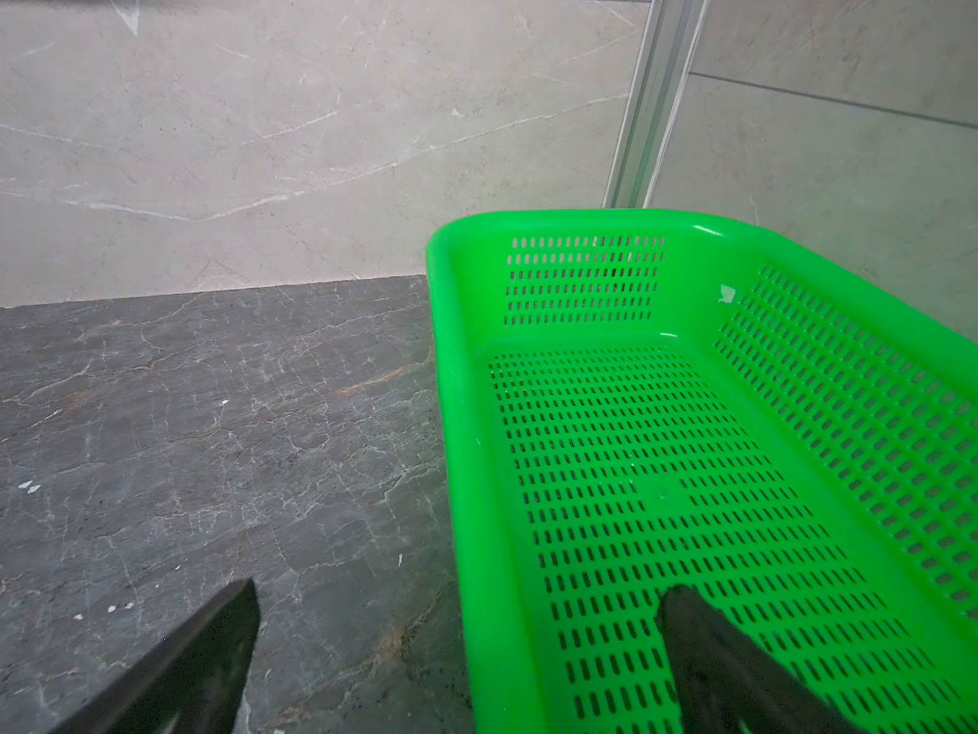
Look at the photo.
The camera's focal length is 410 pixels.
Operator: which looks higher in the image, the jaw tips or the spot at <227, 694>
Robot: The jaw tips.
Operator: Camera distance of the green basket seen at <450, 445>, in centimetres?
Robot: 15.1 centimetres.
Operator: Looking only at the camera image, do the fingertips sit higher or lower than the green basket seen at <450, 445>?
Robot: Lower.
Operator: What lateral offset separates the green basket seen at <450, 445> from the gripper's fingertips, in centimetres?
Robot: Left: 0.2 centimetres.
